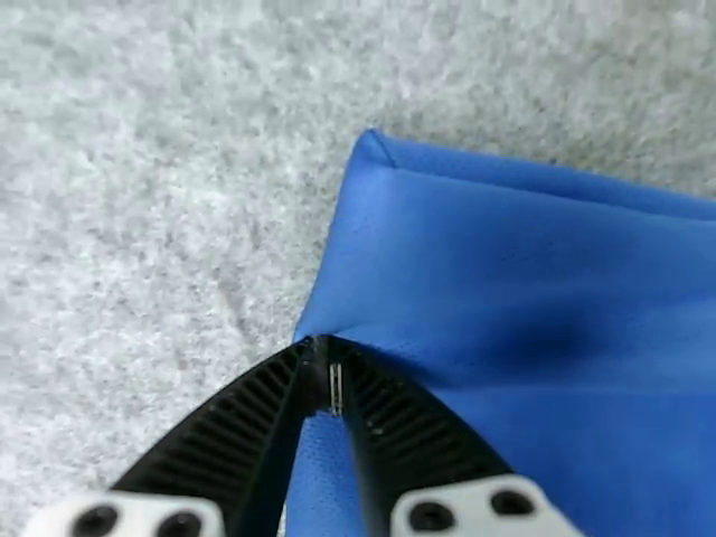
Depth reading at the spot at [415, 60]?
a) 0.054 m b) 0.098 m
Answer: b) 0.098 m
Depth reading at the spot at [278, 222]?
a) 0.211 m b) 0.401 m c) 0.111 m d) 0.762 m
Answer: c) 0.111 m
Depth reading at the spot at [53, 217]?
a) 0.057 m b) 0.030 m c) 0.110 m d) 0.211 m
Answer: c) 0.110 m
